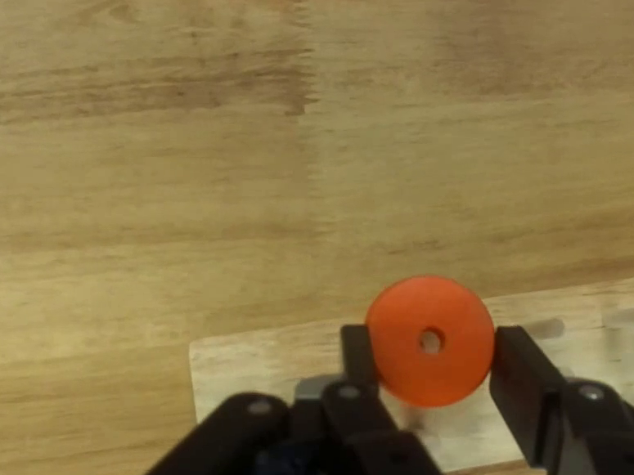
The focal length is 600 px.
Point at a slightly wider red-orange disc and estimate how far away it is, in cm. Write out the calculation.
Location: (431, 377)
Opposite edges: (419, 277), (448, 404)
Size in pixels = sqrt((448 - 419)^2 + (404 - 277)^2) = 130 px
True size: about 3.5 cm
Depth = focal length * true size / size in pixels = 600 * 3.5 / 130 = 16.2 cm
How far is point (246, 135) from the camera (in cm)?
21.0
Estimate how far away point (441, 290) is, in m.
0.161
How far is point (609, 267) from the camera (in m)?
0.217
